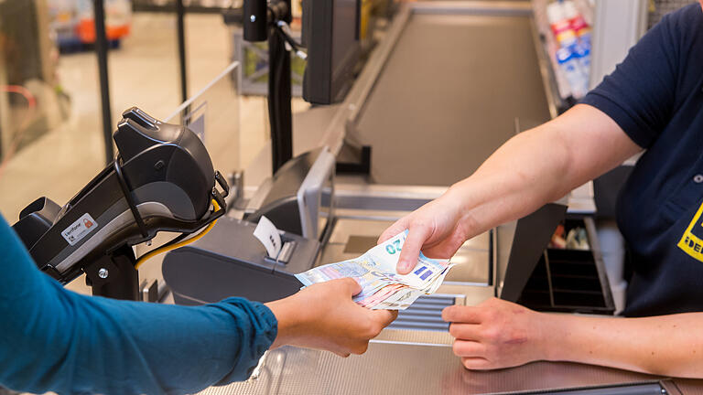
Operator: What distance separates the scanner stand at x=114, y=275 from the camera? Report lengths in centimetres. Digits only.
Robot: 113.5
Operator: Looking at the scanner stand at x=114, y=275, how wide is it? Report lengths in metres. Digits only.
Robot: 0.057
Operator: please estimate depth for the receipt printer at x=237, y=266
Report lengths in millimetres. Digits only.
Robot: 1307
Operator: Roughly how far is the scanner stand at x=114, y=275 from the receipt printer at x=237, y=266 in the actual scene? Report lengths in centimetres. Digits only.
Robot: 20.3
